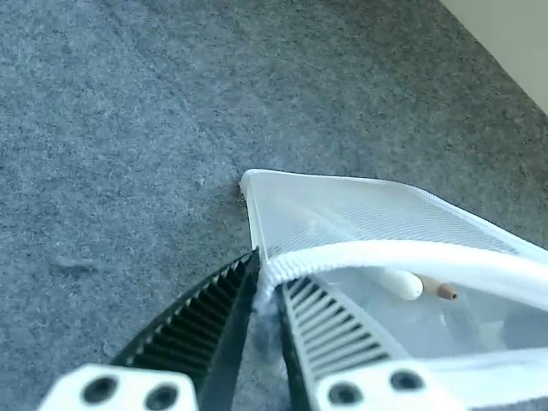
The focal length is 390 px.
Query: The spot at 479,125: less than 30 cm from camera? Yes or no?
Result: no
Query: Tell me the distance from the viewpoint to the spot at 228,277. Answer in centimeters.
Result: around 11.8 cm
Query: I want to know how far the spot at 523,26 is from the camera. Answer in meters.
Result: around 0.370 m
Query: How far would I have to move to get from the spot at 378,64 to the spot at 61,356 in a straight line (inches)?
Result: around 14.7 in
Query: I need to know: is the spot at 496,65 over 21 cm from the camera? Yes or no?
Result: yes
